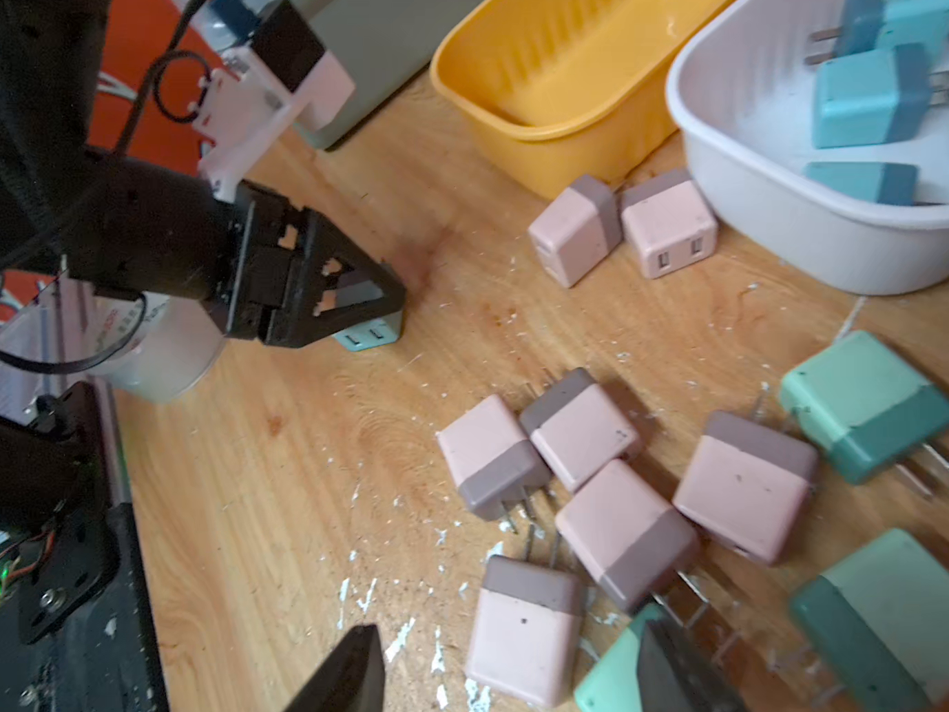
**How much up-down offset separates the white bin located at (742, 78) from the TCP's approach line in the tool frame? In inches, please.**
4.5 in up relative to the gripper axis.

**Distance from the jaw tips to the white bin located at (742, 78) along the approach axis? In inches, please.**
10.0 in in the pointing direction.

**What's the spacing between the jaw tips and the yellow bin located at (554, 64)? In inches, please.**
16.2 in, roughly.

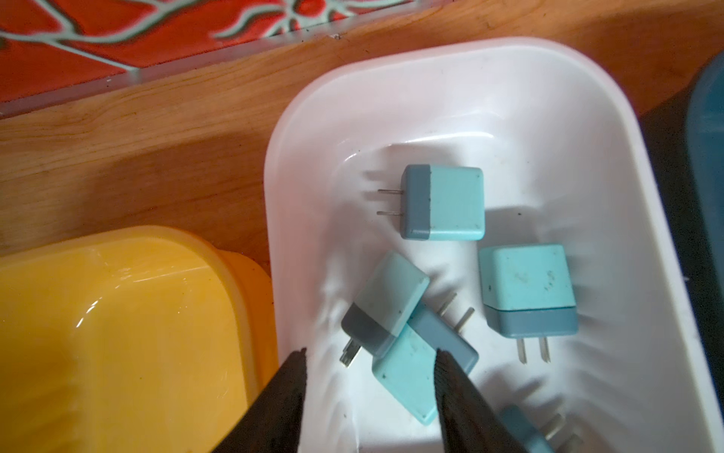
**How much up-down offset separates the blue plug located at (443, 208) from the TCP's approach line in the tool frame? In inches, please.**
1.1 in up relative to the gripper axis.

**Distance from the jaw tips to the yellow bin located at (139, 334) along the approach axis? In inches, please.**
2.2 in in the pointing direction.

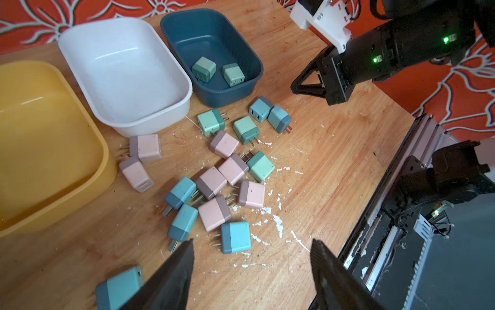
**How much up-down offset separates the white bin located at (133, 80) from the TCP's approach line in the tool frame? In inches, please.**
1.7 in up relative to the gripper axis.

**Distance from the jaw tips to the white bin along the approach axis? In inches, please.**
13.5 in in the pointing direction.

